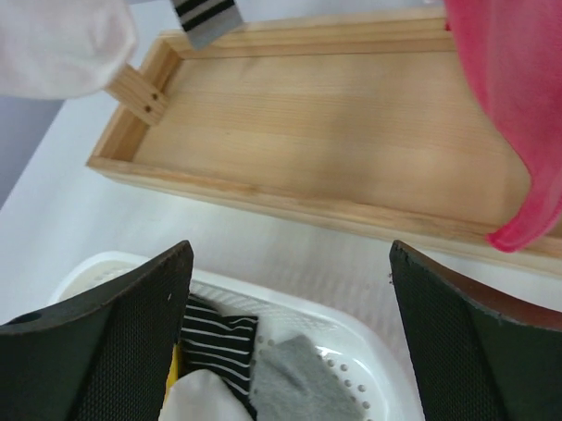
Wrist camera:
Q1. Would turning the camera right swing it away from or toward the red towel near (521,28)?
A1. toward

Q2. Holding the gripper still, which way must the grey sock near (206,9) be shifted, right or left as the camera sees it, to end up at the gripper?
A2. right

